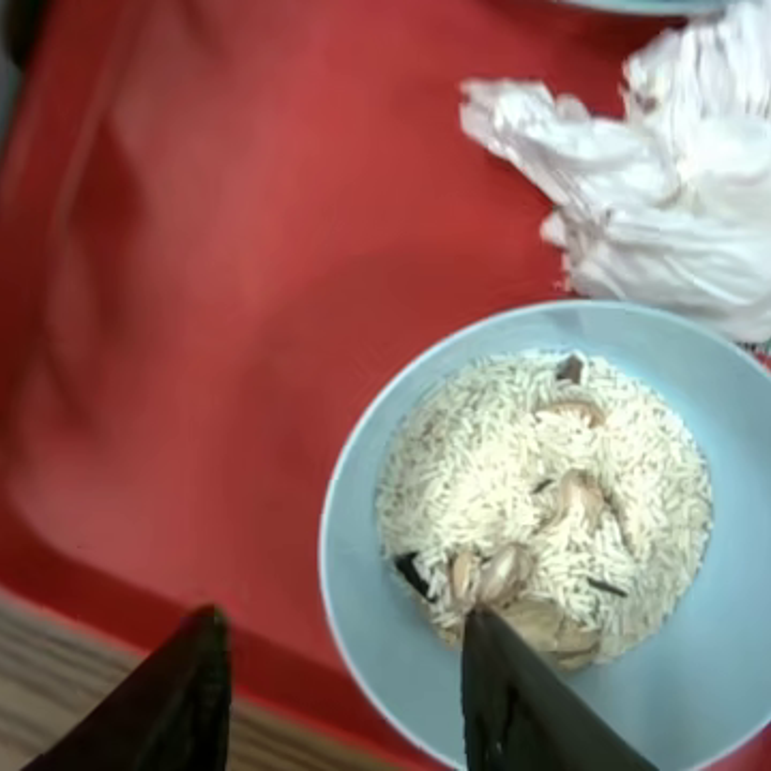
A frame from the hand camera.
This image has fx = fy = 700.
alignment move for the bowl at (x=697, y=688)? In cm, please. Right 9.0 centimetres and down 7.4 centimetres
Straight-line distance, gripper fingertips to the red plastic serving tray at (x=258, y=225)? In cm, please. 13.7 centimetres
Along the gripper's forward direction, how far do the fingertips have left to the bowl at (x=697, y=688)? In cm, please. 5.8 centimetres
